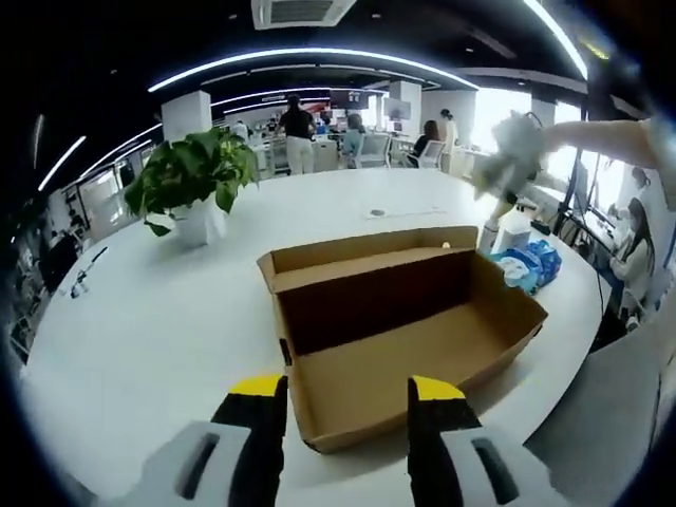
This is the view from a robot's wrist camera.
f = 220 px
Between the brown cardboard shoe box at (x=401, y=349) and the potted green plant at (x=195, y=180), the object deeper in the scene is the potted green plant.
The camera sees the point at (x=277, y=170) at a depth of 105.3 in.
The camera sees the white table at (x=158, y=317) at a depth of 11.6 in.
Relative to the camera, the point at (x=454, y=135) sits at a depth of 105.5 in.
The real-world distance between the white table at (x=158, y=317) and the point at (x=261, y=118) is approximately 260.3 in.
